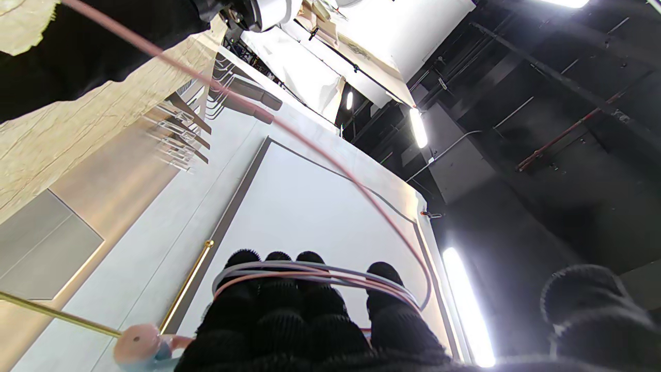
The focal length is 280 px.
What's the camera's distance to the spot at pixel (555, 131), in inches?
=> About 117.2 in.
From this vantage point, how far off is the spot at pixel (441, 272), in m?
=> The camera is 1.253 m from the spot at pixel (441, 272).
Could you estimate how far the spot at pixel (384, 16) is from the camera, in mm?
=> It's 4234 mm away.
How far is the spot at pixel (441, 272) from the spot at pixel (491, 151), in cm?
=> Just about 259.2 cm.
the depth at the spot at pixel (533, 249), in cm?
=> Close to 226.6 cm.
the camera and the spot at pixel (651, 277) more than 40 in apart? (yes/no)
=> yes
